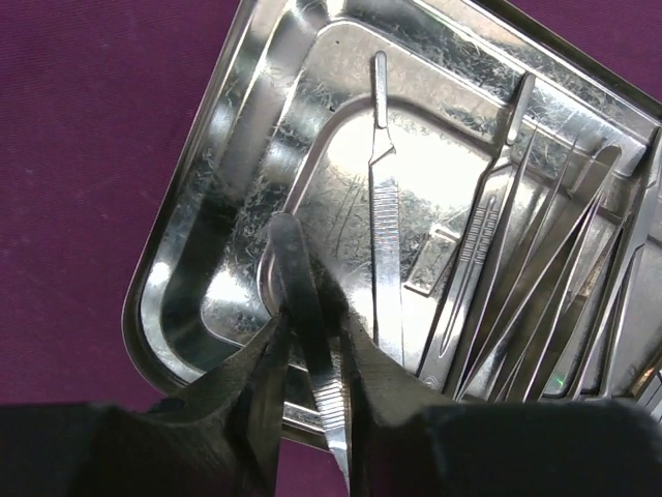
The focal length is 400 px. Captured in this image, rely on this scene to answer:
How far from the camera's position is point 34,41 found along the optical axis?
4.67 inches

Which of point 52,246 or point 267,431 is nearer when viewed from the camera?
point 267,431

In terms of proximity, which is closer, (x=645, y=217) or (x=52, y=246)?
(x=52, y=246)

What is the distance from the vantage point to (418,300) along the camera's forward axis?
153 mm

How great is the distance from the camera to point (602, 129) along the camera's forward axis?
0.471 ft

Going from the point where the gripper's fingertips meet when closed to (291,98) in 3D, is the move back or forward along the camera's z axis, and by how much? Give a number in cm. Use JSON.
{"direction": "back", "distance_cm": 1.8}

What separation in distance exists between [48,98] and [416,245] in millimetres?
128

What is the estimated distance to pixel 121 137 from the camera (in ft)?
0.419

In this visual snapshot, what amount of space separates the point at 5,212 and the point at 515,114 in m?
0.174

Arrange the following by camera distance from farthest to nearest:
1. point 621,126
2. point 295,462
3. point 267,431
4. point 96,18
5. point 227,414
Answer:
point 295,462
point 621,126
point 96,18
point 267,431
point 227,414

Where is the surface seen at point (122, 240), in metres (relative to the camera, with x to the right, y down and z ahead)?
(-0.073, -0.004, 0.136)

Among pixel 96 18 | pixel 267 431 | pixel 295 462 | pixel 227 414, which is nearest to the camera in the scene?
pixel 227 414

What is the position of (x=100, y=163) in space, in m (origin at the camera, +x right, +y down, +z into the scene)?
(-0.076, -0.029, 0.129)

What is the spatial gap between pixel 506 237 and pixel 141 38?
13.9 centimetres

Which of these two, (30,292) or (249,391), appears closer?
(249,391)

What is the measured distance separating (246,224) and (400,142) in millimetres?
60

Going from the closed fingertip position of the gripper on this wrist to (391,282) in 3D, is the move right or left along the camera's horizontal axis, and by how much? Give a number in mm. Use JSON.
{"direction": "right", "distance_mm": 28}

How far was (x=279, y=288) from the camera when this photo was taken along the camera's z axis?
0.474 feet

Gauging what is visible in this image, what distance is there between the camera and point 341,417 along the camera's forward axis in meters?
0.147

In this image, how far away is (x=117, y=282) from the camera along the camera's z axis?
13.9 cm

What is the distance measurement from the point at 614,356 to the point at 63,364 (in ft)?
0.710

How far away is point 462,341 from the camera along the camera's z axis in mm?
158

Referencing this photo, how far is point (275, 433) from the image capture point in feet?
0.372

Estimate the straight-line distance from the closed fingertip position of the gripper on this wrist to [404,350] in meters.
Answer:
0.038

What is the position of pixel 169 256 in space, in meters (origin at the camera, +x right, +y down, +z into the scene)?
(-0.058, 0.001, 0.138)

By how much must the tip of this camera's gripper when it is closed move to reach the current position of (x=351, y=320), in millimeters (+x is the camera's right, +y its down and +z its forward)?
(13, -2, -16)
